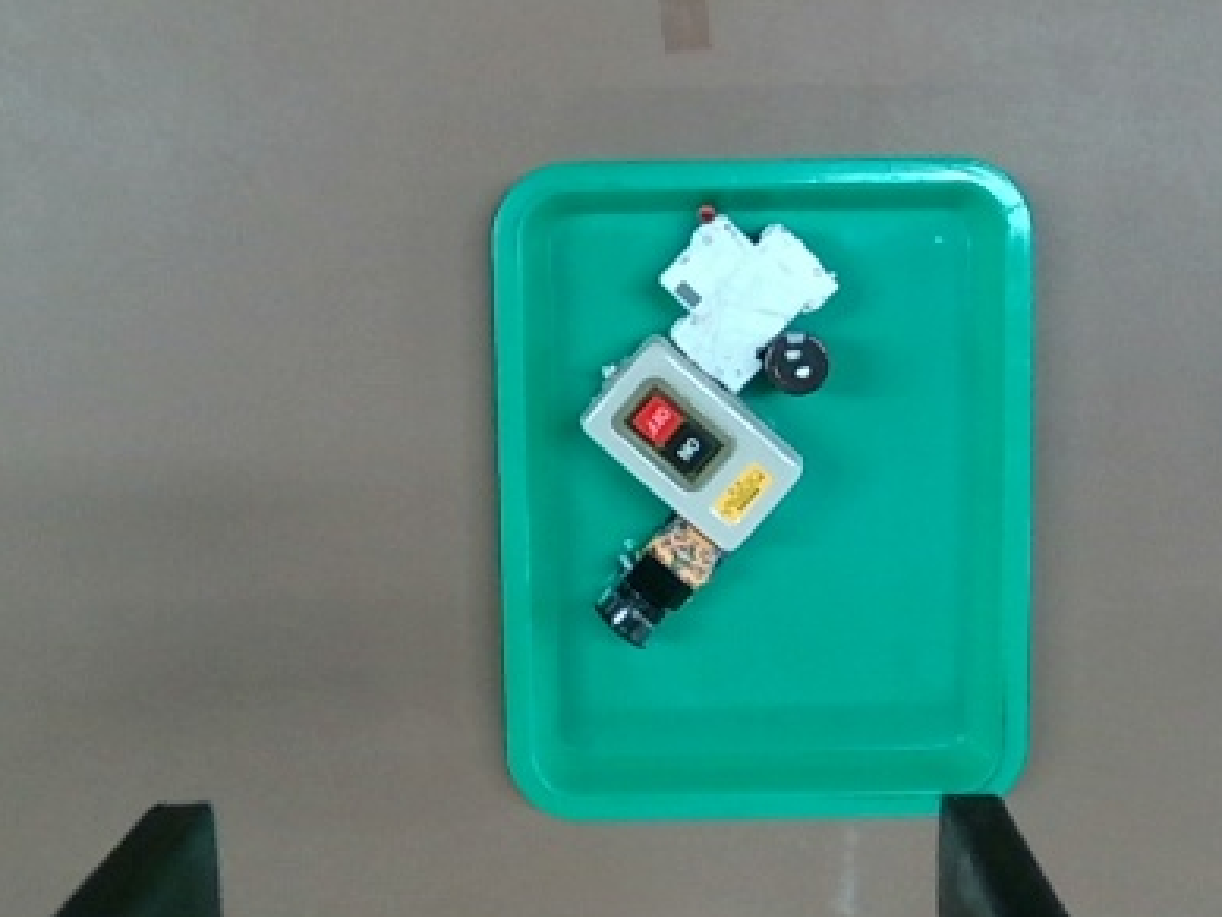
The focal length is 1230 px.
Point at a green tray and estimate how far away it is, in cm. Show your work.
Pixel: (845, 675)
Endpoints: (761, 163), (770, 815)
Apparent span = sqrt((770 - 761)**2 + (815 - 163)**2) = 652 px
Physical span ~ 32.8 cm
Distance = focal length * physical span / apparent span = 1230 * 32.8 / 652 = 61.9 cm
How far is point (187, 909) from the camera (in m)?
0.141
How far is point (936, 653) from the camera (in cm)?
63.6
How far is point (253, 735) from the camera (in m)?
0.642
